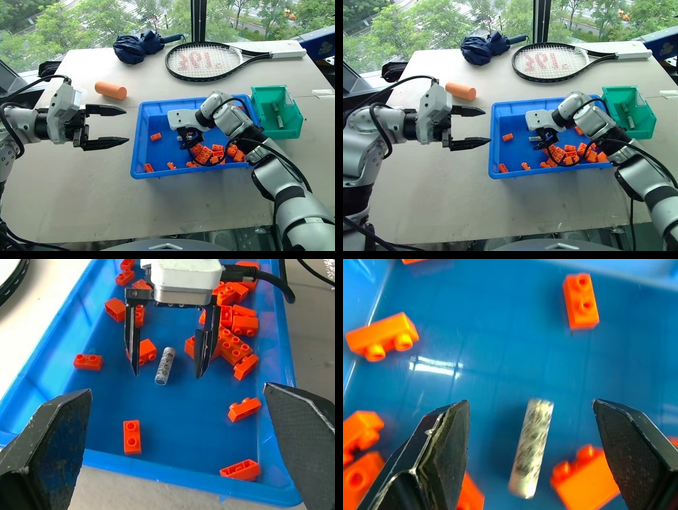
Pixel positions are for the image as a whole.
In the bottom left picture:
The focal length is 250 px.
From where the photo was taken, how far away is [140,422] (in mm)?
235

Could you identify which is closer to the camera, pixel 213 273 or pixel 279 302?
pixel 213 273

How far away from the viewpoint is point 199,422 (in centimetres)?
23.6

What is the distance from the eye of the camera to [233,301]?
0.327 metres

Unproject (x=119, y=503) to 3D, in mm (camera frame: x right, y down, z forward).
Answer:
(-41, 102, 205)

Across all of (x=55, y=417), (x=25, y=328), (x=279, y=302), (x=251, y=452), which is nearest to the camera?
(x=55, y=417)

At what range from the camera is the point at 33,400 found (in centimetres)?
20.8

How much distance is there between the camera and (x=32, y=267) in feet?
1.267

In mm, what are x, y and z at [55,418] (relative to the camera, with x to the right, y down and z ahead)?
(-31, 9, 66)

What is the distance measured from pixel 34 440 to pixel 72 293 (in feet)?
0.758

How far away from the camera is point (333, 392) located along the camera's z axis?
0.263 metres

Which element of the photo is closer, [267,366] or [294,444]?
[294,444]

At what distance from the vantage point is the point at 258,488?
0.501ft

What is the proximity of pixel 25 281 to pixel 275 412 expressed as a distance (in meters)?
0.416

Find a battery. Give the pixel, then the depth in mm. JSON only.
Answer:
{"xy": [164, 366], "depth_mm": 255}

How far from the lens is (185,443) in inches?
8.86

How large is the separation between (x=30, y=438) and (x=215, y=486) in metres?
0.125

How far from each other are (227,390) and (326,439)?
0.626 ft
